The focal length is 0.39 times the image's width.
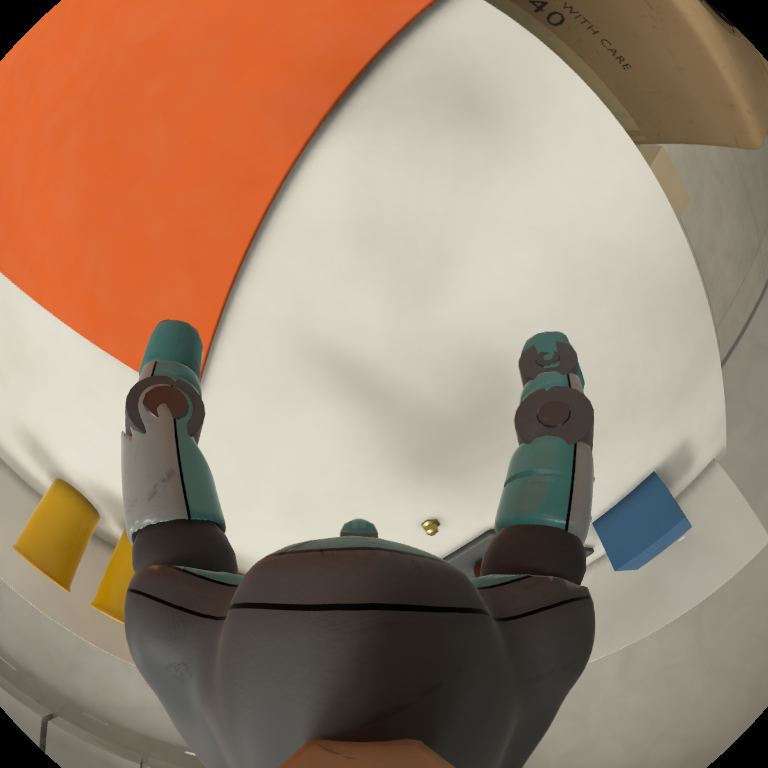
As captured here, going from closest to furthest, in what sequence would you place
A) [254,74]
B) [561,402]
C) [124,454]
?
[124,454] < [561,402] < [254,74]

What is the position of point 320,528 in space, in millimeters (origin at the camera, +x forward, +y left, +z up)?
(419, 97, -221)

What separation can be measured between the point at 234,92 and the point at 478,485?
1.604ft

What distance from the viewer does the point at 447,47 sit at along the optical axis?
0.395ft

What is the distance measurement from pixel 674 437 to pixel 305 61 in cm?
73.7

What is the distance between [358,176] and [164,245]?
0.548ft

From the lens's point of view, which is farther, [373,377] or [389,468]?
[389,468]

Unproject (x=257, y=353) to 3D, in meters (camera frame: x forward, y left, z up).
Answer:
(0.257, 0.115, 0.028)

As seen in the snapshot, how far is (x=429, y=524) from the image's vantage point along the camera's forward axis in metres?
0.41

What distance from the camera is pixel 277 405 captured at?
289 millimetres

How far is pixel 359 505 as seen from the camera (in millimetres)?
386

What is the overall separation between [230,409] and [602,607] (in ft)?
3.58

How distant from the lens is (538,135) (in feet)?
0.53

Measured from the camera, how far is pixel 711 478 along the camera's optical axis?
45.8cm

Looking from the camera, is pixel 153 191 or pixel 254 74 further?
pixel 153 191

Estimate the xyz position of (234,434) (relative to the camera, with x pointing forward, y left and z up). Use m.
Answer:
(0.309, 0.168, -0.057)

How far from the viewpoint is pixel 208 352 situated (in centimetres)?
24.7

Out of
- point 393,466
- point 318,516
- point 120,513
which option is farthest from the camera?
point 120,513

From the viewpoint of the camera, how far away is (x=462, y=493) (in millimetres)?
384

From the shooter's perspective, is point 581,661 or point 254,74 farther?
point 254,74

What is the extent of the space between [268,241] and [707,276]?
95.49 inches

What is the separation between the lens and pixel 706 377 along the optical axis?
0.31 m

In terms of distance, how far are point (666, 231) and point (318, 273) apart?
36.5 cm
